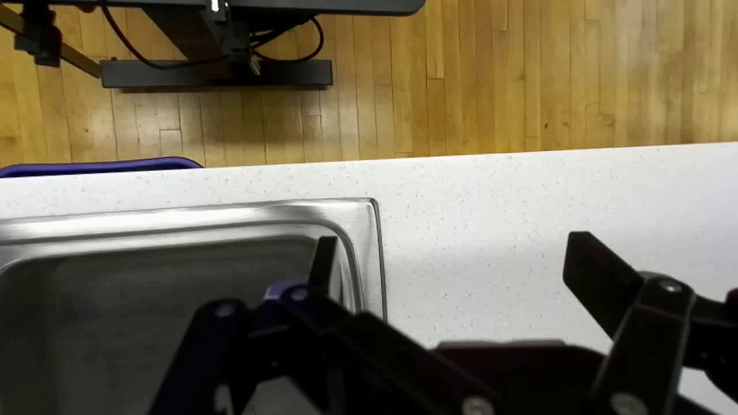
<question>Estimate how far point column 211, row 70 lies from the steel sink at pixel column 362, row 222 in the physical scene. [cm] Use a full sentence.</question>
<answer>A straight line from the steel sink at pixel column 362, row 222 to point column 211, row 70 would be 82.4 cm long.</answer>
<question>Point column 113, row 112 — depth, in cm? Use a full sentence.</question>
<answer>Looking through the camera, point column 113, row 112 is about 122.5 cm away.</answer>
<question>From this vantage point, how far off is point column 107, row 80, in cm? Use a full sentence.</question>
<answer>In this image, the depth of point column 107, row 80 is roughly 112.1 cm.</answer>
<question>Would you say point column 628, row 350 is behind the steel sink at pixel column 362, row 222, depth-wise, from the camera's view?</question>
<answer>No.</answer>
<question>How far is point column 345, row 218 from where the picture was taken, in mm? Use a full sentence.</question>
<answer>The distance from the camera to point column 345, row 218 is 473 mm.</answer>
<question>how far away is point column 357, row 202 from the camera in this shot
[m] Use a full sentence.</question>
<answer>Point column 357, row 202 sits 0.478 m from the camera.</answer>
